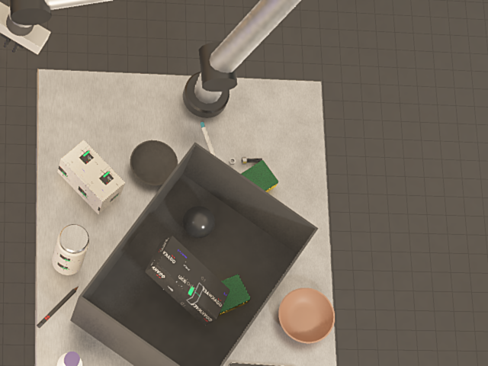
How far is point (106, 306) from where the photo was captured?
340.0 cm

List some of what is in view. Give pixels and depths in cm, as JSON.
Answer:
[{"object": "box", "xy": [187, 280], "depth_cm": 332.6}]

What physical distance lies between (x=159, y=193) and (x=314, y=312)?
1.381 feet

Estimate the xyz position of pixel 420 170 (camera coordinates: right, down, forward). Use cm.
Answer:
(46.1, -3.3, 442.2)

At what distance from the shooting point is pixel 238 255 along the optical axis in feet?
11.453

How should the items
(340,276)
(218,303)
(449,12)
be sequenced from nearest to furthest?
(218,303)
(340,276)
(449,12)

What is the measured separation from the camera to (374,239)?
4332 mm

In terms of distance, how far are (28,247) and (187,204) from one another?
2.531ft

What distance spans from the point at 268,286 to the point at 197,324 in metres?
0.170

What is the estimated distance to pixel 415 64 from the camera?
14.852 feet

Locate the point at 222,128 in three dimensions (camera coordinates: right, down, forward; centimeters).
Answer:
(-4.6, -11.5, 358.4)

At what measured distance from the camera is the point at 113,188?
3.409 metres

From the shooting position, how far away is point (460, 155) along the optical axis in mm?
4459

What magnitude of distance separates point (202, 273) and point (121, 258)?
0.185 meters

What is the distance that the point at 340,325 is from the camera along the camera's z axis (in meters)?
4.234

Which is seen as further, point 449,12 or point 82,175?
point 449,12

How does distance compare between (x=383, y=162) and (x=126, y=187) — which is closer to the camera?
(x=126, y=187)

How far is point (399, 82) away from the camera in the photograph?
14.759 feet
